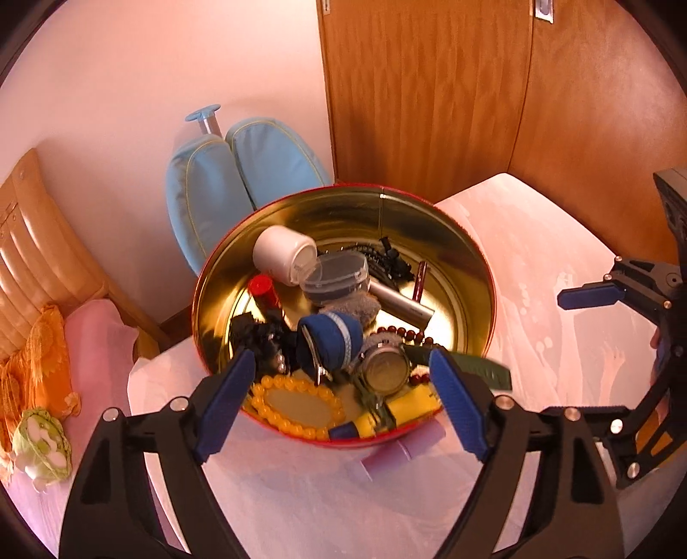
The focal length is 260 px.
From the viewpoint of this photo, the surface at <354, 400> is 0.225 metres away.
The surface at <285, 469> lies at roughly 0.187 metres from the camera.
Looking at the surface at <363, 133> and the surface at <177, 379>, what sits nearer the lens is the surface at <177, 379>.
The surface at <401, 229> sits 0.320 metres from the camera.
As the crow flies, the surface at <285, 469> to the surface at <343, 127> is 1.046 metres.
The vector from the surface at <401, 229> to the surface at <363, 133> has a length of 0.684 metres.
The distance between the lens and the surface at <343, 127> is 0.898 metres.
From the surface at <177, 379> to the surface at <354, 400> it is 0.198 metres.
